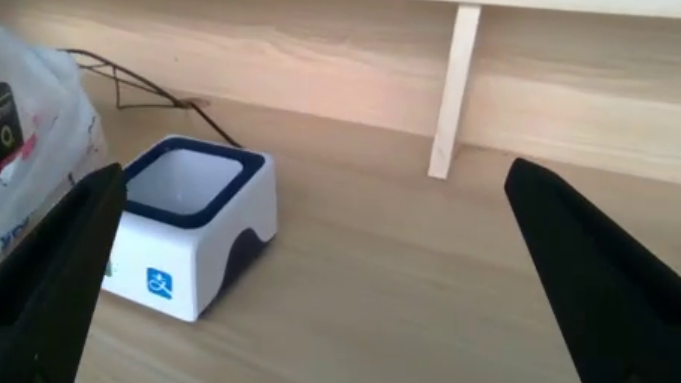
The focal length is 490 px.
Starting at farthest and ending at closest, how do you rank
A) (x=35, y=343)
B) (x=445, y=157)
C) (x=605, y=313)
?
1. (x=445, y=157)
2. (x=605, y=313)
3. (x=35, y=343)

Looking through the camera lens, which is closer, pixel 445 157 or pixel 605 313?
pixel 605 313

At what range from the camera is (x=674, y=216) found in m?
0.436

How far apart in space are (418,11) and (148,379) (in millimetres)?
440

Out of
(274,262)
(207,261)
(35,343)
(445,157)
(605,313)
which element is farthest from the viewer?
(445,157)

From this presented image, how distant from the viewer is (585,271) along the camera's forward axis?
9.9 cm

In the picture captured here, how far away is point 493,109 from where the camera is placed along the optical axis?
0.524 meters

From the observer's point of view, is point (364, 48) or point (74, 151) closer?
point (74, 151)

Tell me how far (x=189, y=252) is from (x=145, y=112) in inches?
16.41

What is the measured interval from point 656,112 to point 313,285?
1.215ft

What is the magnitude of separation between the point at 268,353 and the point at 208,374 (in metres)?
0.034

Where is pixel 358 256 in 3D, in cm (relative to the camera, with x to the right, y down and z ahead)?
(1.2, 4.7, 34.8)

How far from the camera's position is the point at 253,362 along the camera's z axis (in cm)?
25.8

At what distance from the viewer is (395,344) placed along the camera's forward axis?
28.0 centimetres

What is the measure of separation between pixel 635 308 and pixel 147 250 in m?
0.220

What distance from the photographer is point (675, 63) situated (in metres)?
0.458

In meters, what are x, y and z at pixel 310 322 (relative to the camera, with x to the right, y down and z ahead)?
(-0.018, 0.078, 0.288)

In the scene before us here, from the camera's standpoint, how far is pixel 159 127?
550mm

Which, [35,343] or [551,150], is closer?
[35,343]

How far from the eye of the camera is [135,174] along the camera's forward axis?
11.53 inches

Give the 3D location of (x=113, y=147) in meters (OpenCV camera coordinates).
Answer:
(-0.246, -0.047, 0.504)

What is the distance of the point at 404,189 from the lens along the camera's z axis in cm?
44.4

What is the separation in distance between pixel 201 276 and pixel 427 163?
0.298 meters
